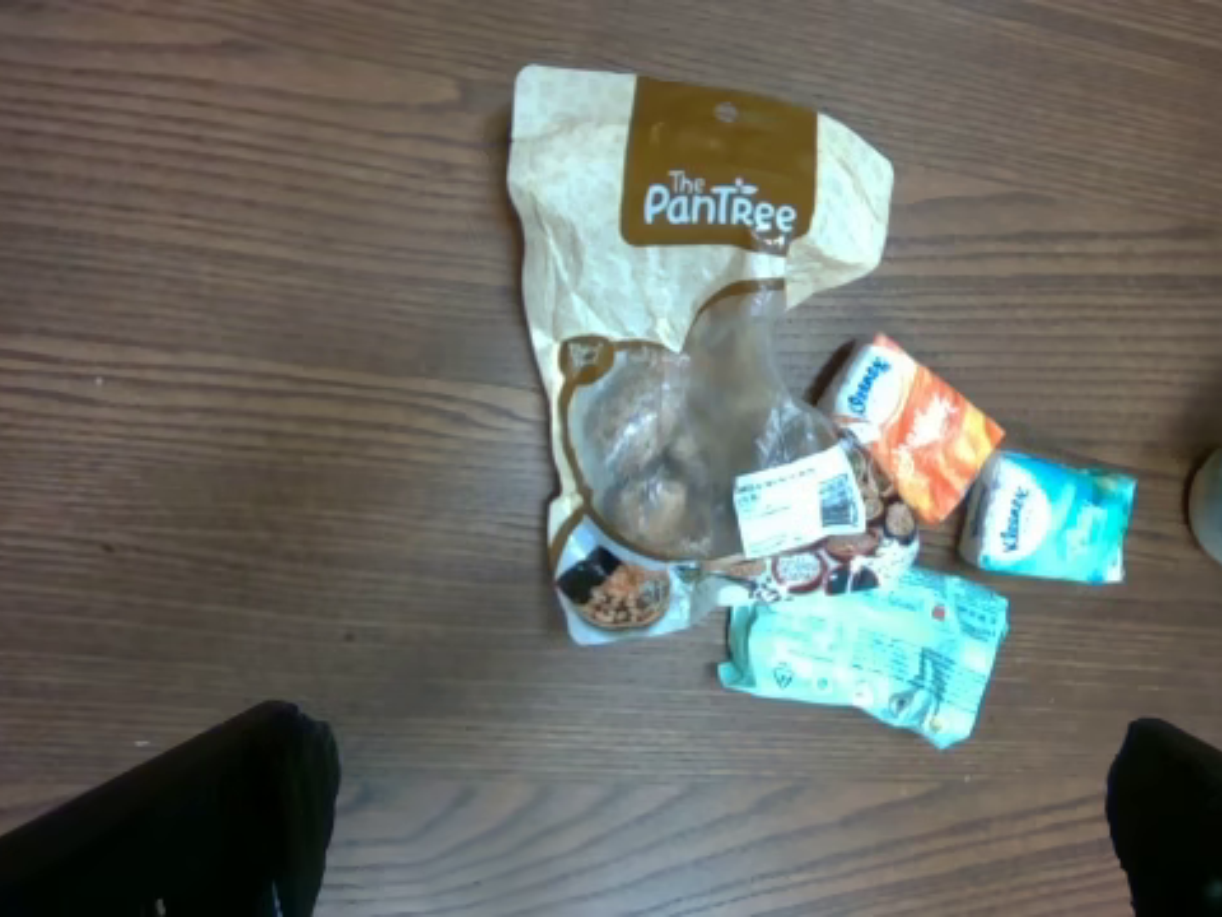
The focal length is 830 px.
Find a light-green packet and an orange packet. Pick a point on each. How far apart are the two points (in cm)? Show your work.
Light-green packet: pixel (882, 650), depth ≈ 34.5 cm
Orange packet: pixel (899, 408), depth ≈ 34.7 cm
Gap across the image ≈ 10.1 cm
Depth gap = 34.7 − 34.5 = 0.2 cm
Distance = √(gap across the image² + depth gap²) = √(10.1² + 0.2²) = 10.1 cm
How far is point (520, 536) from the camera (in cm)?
33.7
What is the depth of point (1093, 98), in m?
0.408
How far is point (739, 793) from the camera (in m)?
0.359
